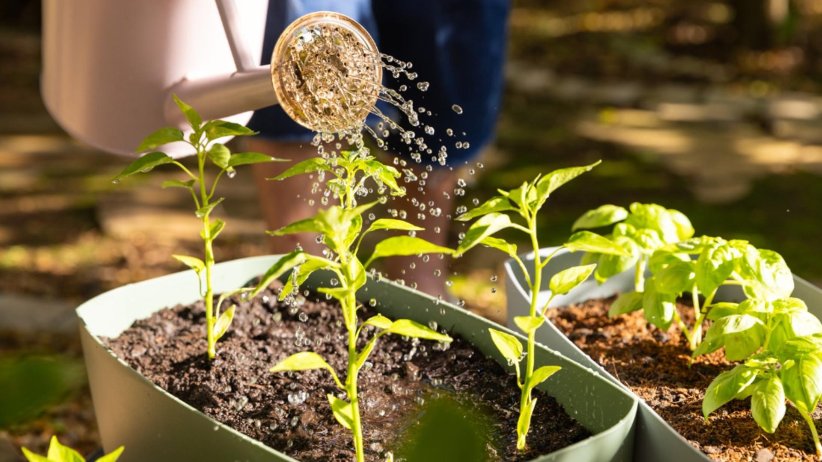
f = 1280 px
- Longest side of the pepper seedling at (x=557, y=284) — how long, in centimetres?
- ~25.1 cm
- What is the real-world size of the green leaf at (x=405, y=247) at its longest, in centimetres?
- ~6.5 cm
- Distance of the green planter box at (x=188, y=428) relative to the pepper seedling at (x=557, y=284), in centimetres?
- ~35.8 cm
